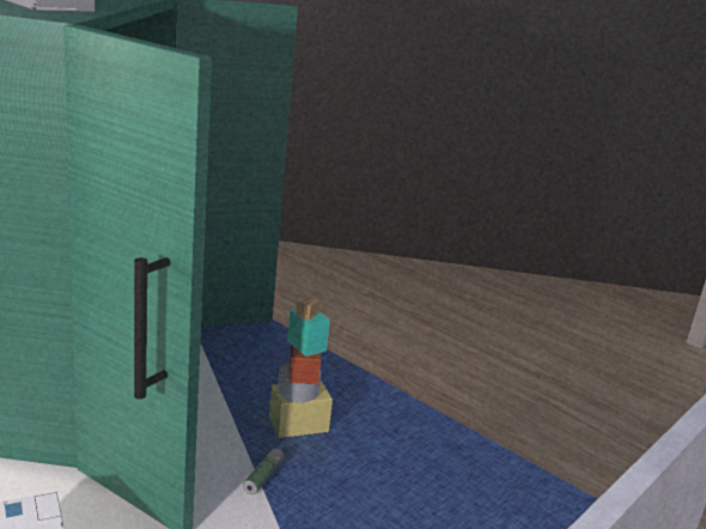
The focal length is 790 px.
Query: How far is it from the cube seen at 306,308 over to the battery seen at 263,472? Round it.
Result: 7 inches
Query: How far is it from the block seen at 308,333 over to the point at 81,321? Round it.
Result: 10 inches
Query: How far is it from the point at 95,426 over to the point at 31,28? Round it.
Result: 16 inches
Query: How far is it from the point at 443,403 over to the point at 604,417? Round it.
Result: 22 inches
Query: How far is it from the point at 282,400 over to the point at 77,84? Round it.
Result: 17 inches
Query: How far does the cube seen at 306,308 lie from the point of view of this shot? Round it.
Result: 36 inches
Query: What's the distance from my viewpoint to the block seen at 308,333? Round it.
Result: 36 inches
